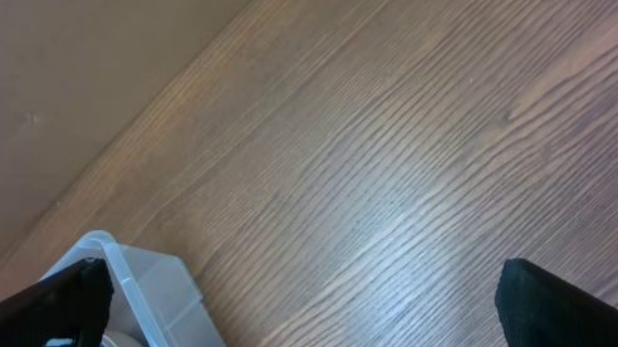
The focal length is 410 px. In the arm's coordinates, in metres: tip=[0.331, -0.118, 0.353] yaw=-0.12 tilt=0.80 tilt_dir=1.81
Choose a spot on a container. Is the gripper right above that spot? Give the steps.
Container: pixel (157, 314)
Spot straight below the gripper: (421, 268)
Offset right in the picture ≈ -0.234 m
Offset up in the picture ≈ -0.043 m
Picture right, in the arm's axes = (cos(yaw), sin(yaw)) = (cos(-0.12), sin(-0.12)) = (0.993, -0.120)
Picture up, in the arm's axes = (-sin(yaw), cos(yaw)) = (0.120, 0.993)
Move = offset right × picture right + offset up × picture up = -0.234 × (0.993, -0.120) + (-0.043) × (0.120, 0.993) = (-0.238, -0.015) m
New position = tip + move = (0.331, -0.118) + (-0.238, -0.015) = (0.093, -0.133) m
Length of the move = √((-0.238)² + (-0.015)²) = 0.238 m
Lined up (within 0.02 m)? 0.238 ≥ 0.02, so no
